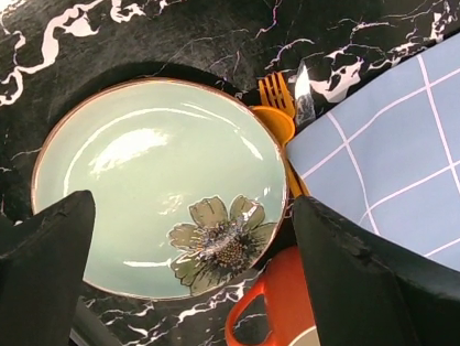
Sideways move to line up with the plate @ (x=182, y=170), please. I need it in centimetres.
Left by 1.3 cm
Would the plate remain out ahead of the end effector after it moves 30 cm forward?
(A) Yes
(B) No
B
